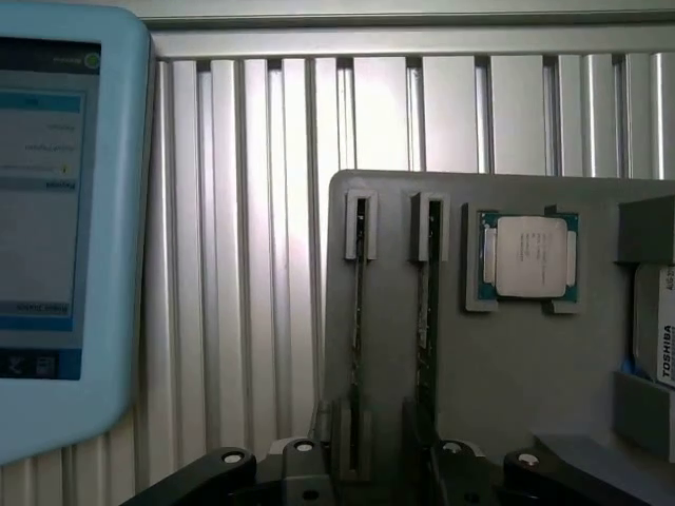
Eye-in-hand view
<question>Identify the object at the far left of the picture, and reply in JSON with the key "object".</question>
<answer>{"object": "light-blue handheld device with a screen"}</answer>
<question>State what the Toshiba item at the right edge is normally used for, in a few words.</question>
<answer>Storing computer data</answer>
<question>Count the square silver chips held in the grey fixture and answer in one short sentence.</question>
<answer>There is one square silver chip in the grey fixture.</answer>
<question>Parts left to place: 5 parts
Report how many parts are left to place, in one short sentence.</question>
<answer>There are 5 parts left to place.</answer>
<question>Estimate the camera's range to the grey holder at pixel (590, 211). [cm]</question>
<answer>23.0 cm</answer>
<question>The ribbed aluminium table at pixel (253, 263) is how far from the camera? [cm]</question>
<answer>23.5 cm</answer>
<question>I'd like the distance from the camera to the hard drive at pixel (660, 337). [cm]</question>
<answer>20.4 cm</answer>
